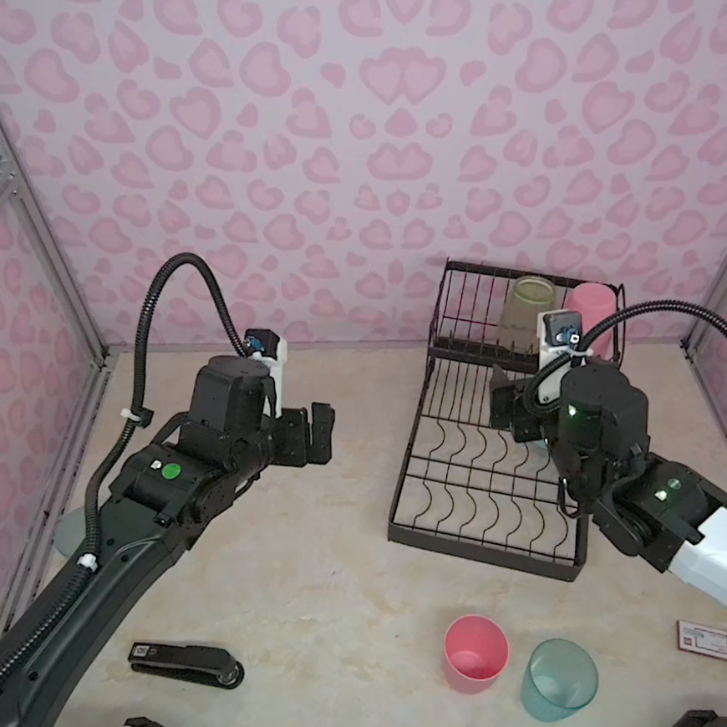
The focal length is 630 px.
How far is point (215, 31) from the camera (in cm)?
84.3
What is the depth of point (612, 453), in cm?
53.0
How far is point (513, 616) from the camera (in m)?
0.89
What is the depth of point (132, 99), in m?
0.90
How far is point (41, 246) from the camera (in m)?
1.04
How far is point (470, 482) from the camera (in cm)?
100.8
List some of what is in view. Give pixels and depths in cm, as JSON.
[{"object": "small red white card", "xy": [688, 636], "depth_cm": 85.9}]
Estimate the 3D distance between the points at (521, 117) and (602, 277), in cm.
35.8
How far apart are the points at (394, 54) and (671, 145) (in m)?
0.45
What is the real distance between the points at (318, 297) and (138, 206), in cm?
34.5
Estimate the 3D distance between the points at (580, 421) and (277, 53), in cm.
67.2
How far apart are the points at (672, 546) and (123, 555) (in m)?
0.43
